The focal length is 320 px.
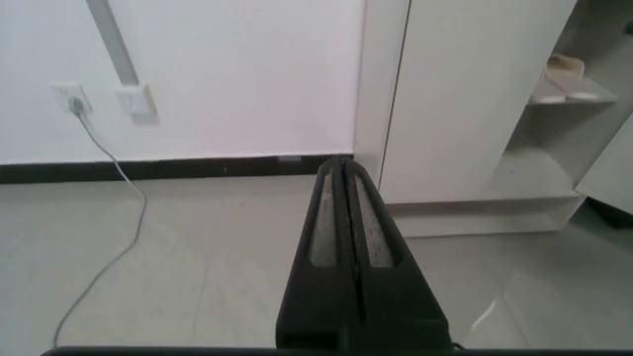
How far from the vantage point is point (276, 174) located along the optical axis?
1030mm

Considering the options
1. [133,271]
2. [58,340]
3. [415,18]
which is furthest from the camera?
[133,271]

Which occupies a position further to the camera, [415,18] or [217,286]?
[217,286]

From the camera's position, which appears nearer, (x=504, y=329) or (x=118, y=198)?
(x=504, y=329)

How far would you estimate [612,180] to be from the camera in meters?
0.726

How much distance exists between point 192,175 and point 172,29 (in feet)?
1.399

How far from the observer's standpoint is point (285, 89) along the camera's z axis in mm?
862

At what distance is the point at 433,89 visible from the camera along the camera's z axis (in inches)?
22.71

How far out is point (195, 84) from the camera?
0.838 m

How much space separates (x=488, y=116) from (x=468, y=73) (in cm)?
10.9

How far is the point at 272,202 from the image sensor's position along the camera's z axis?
0.953 metres

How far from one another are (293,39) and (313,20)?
6.4 cm

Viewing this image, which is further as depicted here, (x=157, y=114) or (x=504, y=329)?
(x=157, y=114)

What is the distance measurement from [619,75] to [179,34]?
0.978 metres

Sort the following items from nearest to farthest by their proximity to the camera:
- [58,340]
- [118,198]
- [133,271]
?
[58,340]
[133,271]
[118,198]

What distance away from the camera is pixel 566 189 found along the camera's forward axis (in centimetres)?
79.2

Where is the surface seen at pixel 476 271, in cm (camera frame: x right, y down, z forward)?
(40.2, 22.0, 79.8)

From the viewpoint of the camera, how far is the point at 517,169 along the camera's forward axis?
0.842 m

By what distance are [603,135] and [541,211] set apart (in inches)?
10.50

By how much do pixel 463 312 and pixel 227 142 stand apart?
758 mm

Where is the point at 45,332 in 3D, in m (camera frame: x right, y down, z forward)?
(-0.570, 0.318, 0.680)

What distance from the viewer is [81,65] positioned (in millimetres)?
789

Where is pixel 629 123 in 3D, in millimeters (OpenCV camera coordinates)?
(641, -122, 649)
